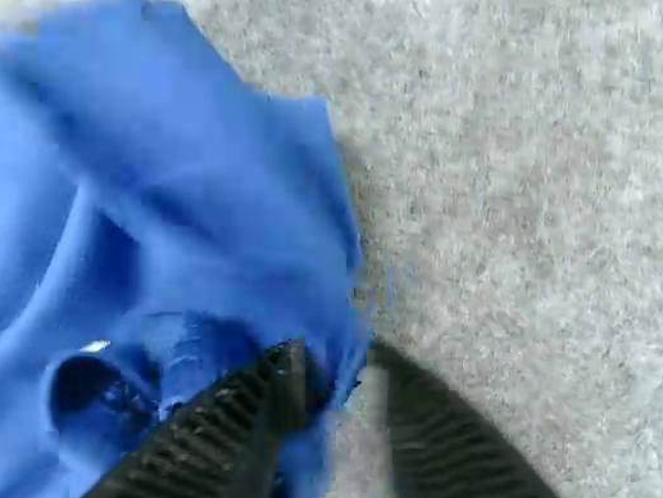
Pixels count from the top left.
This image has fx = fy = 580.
Input: In terms of distance to the camera, which is greater: the spot at (245, 483) or the spot at (629, 356)? Reply in plain English.
Output: In terms of distance to the camera, between the spot at (245, 483) and the spot at (629, 356) the larger belongs to the spot at (629, 356).
Input: Next: depth of the spot at (427, 363) minus depth of the spot at (193, 403). Roughly is fine. Reply in plain English.
Output: The camera's distance to the spot at (427, 363) is greater than its distance to the spot at (193, 403) by 83 mm.
Input: What's the z-distance of the spot at (573, 241) from the camera? Roughly is fine. Reply in plain English.
Output: Looking through the camera, the spot at (573, 241) is about 189 mm away.
Input: What is the distance between the camera and the spot at (223, 383)? Roughly is fine. Reply in plain English.
Output: From where the picture was taken, the spot at (223, 383) is about 113 mm away.
